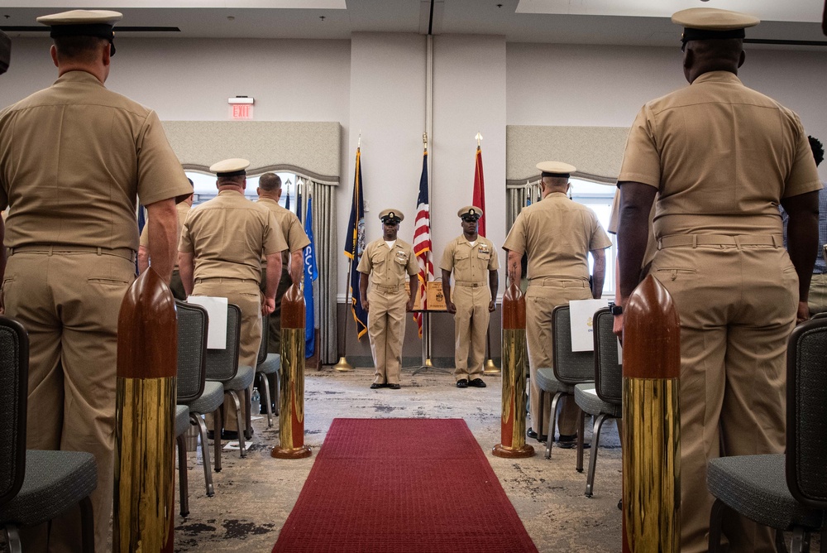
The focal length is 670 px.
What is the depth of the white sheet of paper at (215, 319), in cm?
308.0
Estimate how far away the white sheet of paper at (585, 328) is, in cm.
319.5
